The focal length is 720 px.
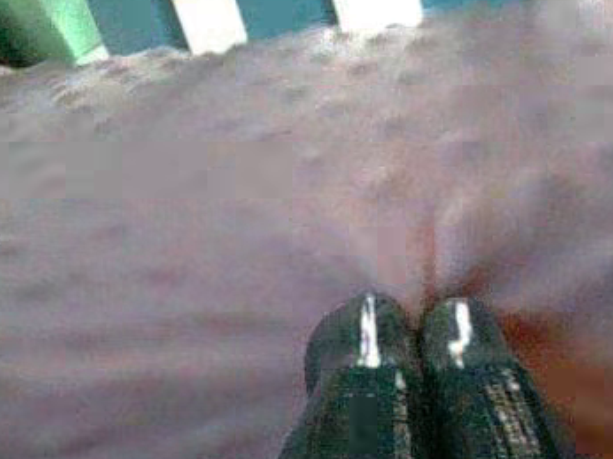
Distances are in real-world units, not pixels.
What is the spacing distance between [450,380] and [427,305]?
29mm

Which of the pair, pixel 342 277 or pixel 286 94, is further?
pixel 286 94

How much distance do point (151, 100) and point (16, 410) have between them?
0.405 feet

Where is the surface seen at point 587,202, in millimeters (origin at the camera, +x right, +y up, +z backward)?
(48, 5, -122)

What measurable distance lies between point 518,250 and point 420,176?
0.027 m

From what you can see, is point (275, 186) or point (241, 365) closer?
point (241, 365)

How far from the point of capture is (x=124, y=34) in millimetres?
402

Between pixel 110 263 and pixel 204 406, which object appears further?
pixel 110 263

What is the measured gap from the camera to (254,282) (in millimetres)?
130

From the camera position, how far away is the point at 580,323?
106mm

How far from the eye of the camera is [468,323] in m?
0.092

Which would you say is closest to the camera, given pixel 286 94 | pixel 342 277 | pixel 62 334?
pixel 342 277

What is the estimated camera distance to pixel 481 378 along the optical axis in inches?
2.94

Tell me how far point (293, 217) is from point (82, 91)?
0.156 m

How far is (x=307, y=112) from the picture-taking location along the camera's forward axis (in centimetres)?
18.7

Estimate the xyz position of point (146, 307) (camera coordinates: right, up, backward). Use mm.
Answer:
(-31, -15, -140)

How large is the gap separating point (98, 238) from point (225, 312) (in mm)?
48

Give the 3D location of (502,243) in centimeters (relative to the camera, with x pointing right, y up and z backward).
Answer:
(3.2, -0.2, -11.6)

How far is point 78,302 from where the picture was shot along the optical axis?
150 mm

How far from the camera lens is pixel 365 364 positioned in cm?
7.8

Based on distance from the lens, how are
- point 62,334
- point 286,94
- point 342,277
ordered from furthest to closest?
1. point 286,94
2. point 62,334
3. point 342,277

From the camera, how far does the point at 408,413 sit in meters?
0.069

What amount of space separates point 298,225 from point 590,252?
2.02 inches
